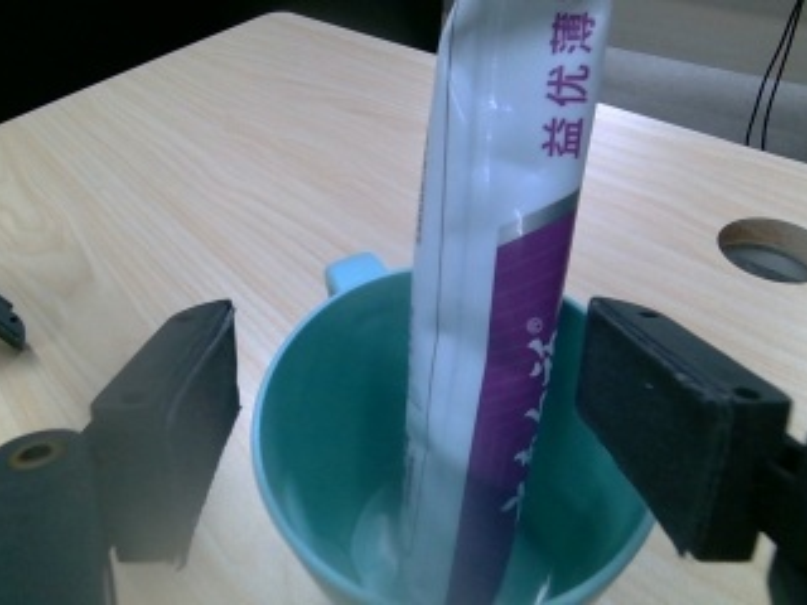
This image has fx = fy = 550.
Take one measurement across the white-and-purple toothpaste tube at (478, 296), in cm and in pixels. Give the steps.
Real size ≈ 3.3 cm
Endpoints: (415, 288), (558, 307)
Apparent size = √((558 − 415)² + (307 − 288)²) = 144 px
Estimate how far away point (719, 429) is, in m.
0.065
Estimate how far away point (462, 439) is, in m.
0.131
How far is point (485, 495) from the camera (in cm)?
13.2
